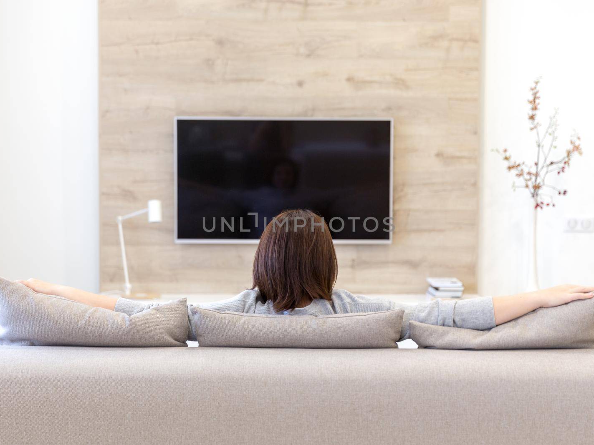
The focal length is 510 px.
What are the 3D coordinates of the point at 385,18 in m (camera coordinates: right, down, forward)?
(0.61, -1.41, 3.54)

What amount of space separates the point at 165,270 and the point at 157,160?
0.78 m

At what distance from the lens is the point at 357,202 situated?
358 cm

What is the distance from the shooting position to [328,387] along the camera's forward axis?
109 cm

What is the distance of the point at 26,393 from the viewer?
109cm

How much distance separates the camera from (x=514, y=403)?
3.52 ft

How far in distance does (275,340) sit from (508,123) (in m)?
2.98

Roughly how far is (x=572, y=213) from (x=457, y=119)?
1.01 meters

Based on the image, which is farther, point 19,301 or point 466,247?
point 466,247

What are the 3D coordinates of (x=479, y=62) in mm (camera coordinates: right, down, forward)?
(1264, -1111, 3550)

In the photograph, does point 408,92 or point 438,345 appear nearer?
point 438,345

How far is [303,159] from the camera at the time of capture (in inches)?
141

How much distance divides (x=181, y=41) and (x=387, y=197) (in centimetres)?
180

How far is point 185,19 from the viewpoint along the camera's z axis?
355cm

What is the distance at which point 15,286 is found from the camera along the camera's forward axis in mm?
1188

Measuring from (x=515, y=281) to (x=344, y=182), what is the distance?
139 cm

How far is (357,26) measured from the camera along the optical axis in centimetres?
354

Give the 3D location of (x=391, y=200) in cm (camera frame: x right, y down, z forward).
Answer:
(66, -15, 356)

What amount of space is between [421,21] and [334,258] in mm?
2740

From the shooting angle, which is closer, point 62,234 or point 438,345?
point 438,345

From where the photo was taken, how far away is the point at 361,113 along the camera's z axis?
3570 millimetres
